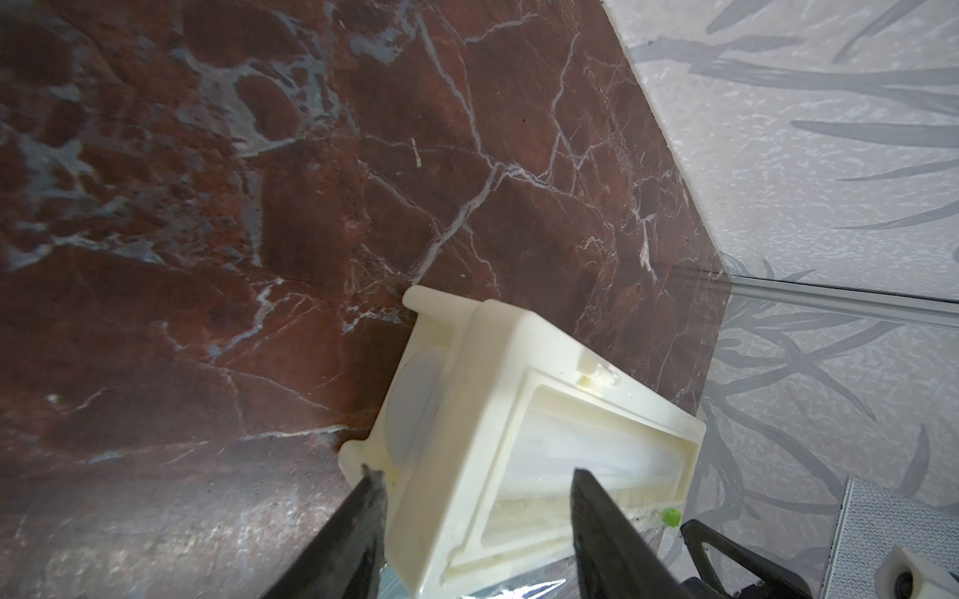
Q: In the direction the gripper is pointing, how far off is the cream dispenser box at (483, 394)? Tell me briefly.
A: Estimated 2.0 centimetres.
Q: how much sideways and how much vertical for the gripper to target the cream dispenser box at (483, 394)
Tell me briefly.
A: 0.2 centimetres right and 1.5 centimetres up, then it's aligned.
